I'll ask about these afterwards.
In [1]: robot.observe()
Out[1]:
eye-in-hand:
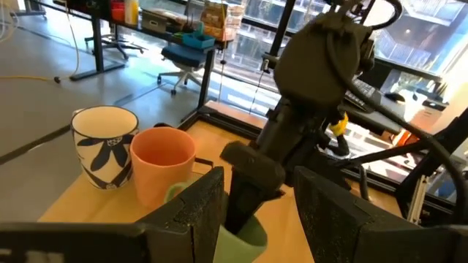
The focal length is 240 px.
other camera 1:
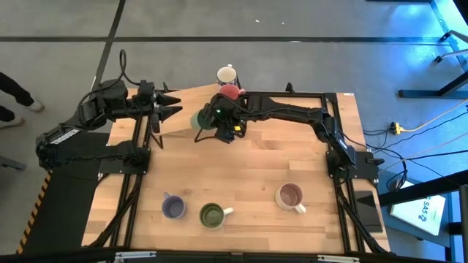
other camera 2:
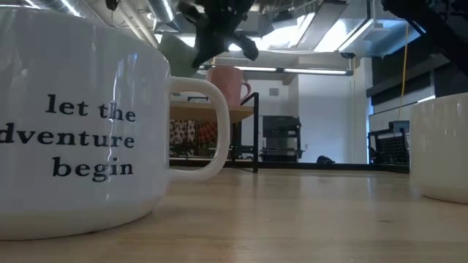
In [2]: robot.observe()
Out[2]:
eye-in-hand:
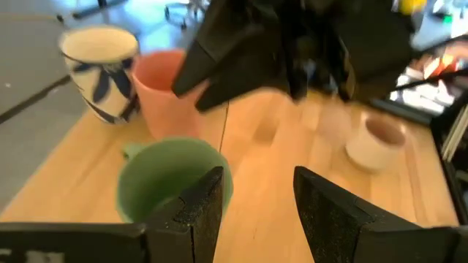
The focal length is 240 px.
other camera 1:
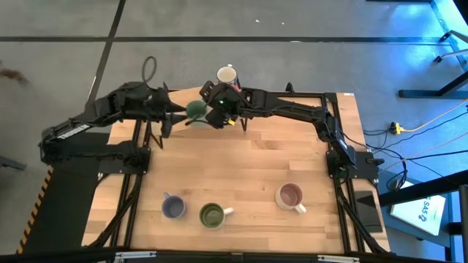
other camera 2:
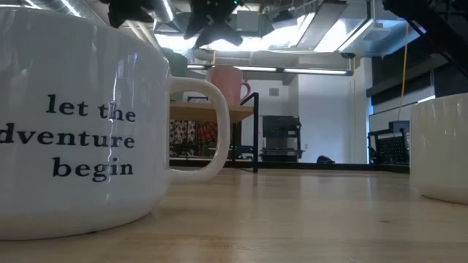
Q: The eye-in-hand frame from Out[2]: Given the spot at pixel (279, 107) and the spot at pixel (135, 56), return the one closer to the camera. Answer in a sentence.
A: Looking at the spot at pixel (279, 107) and the spot at pixel (135, 56), the camera sits closer to the spot at pixel (135, 56).
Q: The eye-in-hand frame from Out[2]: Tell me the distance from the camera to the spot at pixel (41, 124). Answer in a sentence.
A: Seen from the camera, the spot at pixel (41, 124) lies at a depth of 1487 millimetres.
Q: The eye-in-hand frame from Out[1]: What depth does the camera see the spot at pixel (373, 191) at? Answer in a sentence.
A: The z-distance from the camera to the spot at pixel (373, 191) is 776 millimetres.
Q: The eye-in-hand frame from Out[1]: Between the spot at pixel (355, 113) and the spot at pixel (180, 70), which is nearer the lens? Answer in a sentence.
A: Looking at the spot at pixel (180, 70) and the spot at pixel (355, 113), what sits nearer the lens is the spot at pixel (355, 113).
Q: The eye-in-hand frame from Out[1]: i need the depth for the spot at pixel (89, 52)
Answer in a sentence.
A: The range from the camera to the spot at pixel (89, 52) is 3176 millimetres.
